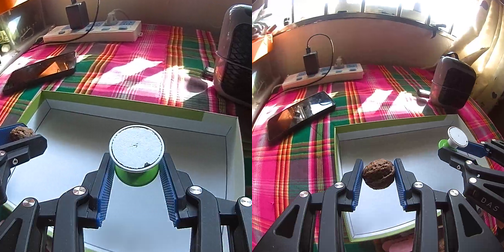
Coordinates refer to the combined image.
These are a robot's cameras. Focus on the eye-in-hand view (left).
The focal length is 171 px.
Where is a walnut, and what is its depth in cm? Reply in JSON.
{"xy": [22, 132], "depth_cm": 12.9}
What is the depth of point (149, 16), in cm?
43.2
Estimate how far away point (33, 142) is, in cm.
12.2
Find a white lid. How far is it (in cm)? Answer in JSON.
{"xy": [136, 151], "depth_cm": 10.1}
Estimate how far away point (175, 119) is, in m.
0.179
